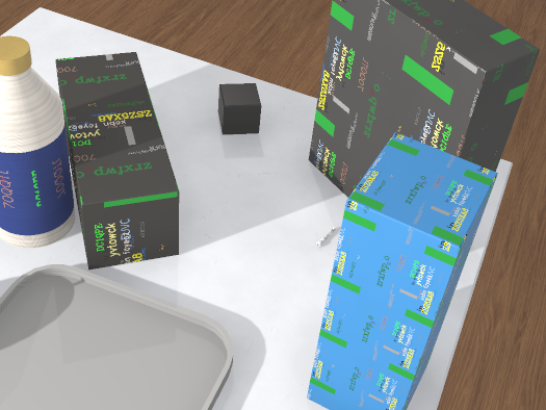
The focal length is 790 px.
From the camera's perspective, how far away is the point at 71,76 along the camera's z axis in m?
0.695

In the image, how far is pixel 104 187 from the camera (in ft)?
1.970

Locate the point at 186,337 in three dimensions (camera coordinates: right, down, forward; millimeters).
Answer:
(-64, 98, 596)

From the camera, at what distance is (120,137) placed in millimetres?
643

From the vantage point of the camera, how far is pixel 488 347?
4.566 ft

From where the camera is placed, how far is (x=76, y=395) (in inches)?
21.86

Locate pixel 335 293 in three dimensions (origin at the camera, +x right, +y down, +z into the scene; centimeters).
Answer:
(3.8, 5.4, 48.5)

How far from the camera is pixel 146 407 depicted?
55.3 cm

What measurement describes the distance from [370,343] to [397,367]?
0.023 m

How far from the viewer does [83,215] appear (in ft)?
1.951

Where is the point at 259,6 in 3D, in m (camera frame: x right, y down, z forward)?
(-0.037, -0.538, 2.138)

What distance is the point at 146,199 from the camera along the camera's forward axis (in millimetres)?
601

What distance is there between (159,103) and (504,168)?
1.143 feet

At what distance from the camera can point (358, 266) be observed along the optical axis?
1.511ft
